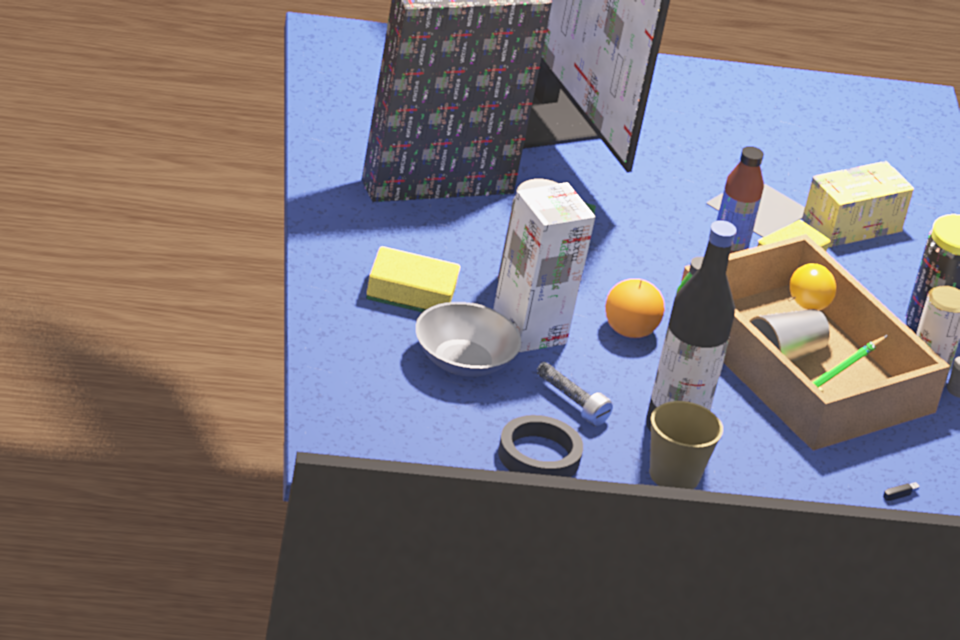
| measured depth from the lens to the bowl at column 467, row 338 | 14.9 ft. |
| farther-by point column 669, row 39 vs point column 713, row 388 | 8.2 ft. |
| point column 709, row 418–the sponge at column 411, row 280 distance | 1.5 ft. |
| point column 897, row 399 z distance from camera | 14.9 ft. |
